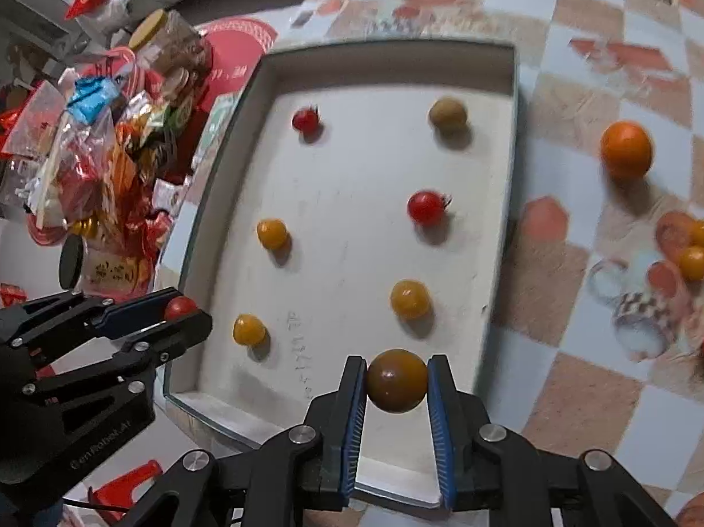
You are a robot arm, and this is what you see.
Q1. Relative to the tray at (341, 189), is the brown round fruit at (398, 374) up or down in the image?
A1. down

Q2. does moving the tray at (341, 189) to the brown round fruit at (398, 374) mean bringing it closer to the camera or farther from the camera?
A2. closer

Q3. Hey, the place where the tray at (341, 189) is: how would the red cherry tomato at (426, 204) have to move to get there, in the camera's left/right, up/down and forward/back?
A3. left 5.6 cm / up 1.9 cm / forward 3.6 cm

